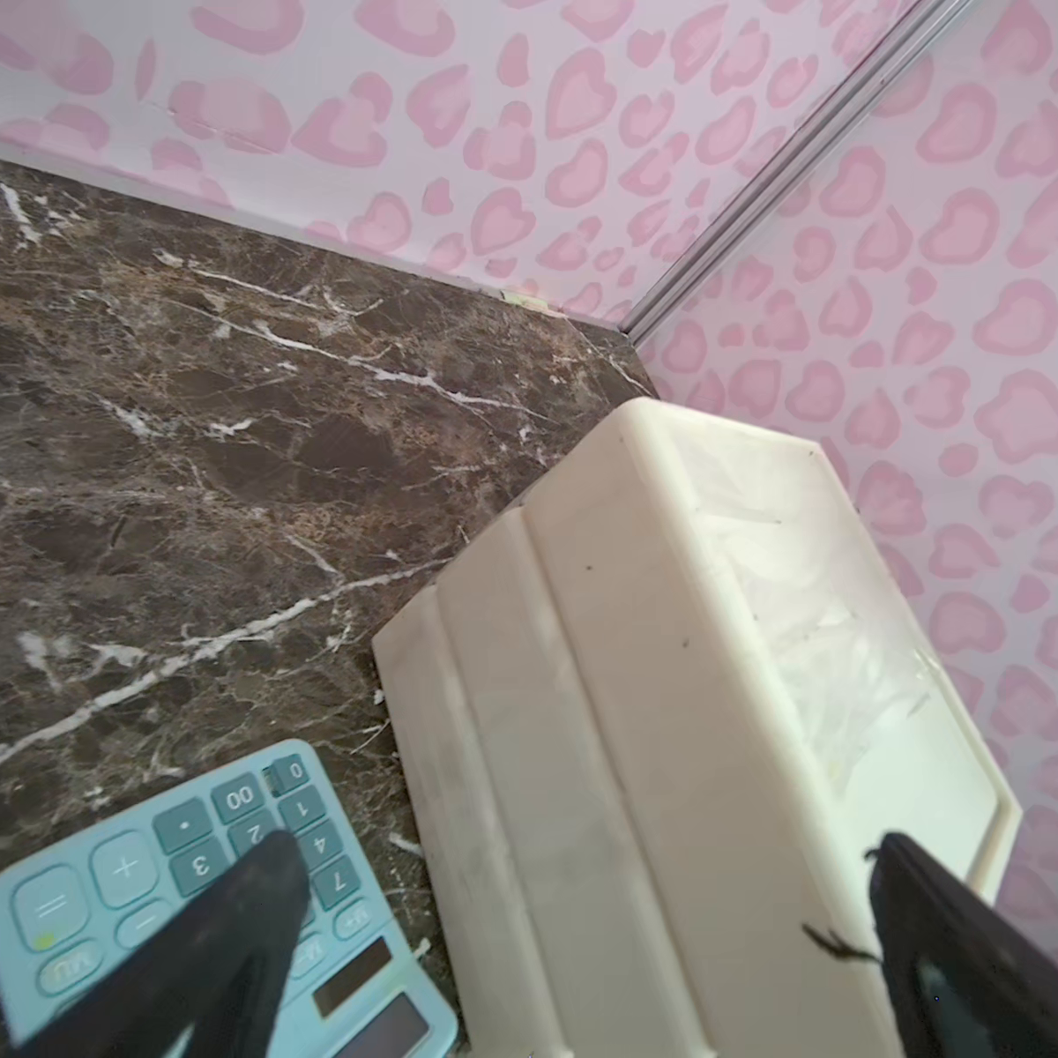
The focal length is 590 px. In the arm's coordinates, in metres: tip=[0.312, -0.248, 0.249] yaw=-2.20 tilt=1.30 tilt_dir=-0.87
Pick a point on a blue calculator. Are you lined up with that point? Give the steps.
Blue calculator: pixel (71, 905)
Spot straight below the gripper: (188, 1008)
Gap right in the picture: about -0.052 m
Gap up in the picture: about 0.023 m
Picture right, in the arm's axes = (cos(yaw), sin(yaw)) = (cos(-2.20), sin(-2.20)) = (-0.589, -0.808)
Picture up, in the arm's axes = (-sin(yaw), cos(yaw)) = (0.808, -0.589)
Move = gap right * picture right + gap up * picture up = -0.052 * (-0.589, -0.808) + 0.023 * (0.808, -0.589) = (0.049, 0.028) m
Goal = tip + move = (0.312, -0.248) + (0.049, 0.028) = (0.361, -0.220) m
Length of the move = sqrt(0.049^2 + 0.028^2) = 0.056 m
Lined up (within 0.02 m)? 0.056 >= 0.02, so no
